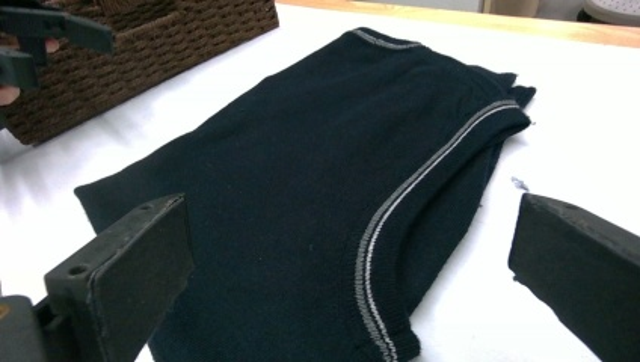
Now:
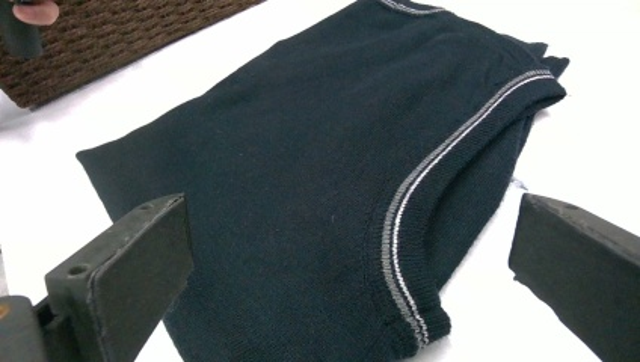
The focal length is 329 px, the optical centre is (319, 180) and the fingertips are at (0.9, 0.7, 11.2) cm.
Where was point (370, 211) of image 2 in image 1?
[345, 240]
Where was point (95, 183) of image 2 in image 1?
[91, 217]
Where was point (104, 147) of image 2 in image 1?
[101, 182]
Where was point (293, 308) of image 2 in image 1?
[272, 334]
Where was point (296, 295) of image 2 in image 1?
[275, 322]
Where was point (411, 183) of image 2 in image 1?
[384, 211]
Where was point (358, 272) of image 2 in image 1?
[332, 298]
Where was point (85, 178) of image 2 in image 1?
[82, 213]
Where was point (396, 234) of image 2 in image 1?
[369, 261]
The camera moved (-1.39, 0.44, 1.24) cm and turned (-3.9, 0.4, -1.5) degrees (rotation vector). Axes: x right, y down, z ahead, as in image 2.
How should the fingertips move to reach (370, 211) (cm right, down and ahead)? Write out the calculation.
In image 1: (345, 240)
Lens distortion: small
Corrected for the turn = (345, 240) rotated by (3.9, -0.4, 1.5) degrees = (341, 218)
Parallax in x = 341 - 370 = -29 px
Pixels from centre = 341 - 319 = 22 px
Depth = (focal length × move right - pixels from centre × move ahead) / parallax = (329 × (-1.39) - 22 × 1.24) / (-29) = (-457.31 - 27.28) / (-29) = -484.59 / (-29) = 16.7 cm
Right of the camera = (x - centre x) × depth / focal length = (370 - 319) × 16.7 / 329 = 2.6 cm
Down from the camera = (y - centre y) × depth / focal length = (211 - 180) × 16.7 / 329 = 1.6 cm
Offset = (right, down, depth) - fingertips = (2.6, 1.6, 16.7) - (0.9, 0.7, 11.2) = (1.7, 0.9, 5.5) cm
Between the fingers? no
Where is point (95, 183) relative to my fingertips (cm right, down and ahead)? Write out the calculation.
In image 1: (91, 217)
Lens distortion: small
Corrected for the turn = (91, 217) rotated by (3.9, -0.4, 1.5) degrees = (88, 189)
Parallax in x = 88 - 95 = -7 px, too small to triangulate
Depth ≈ 23.8 cm
Right of the camera = (x - centre x) × depth / focal length = (95 - 319) × 23.8 / 329 = -16.2 cm
Down from the camera = (y - centre y) × depth / focal length = (183 - 180) × 23.8 / 329 = 0.2 cm
Offset = (right, down, depth) - fingertips = (-16.2, 0.2, 23.8) - (0.9, 0.7, 11.2) = (-17.1, -0.5, 12.6) cm
Between the fingers? no
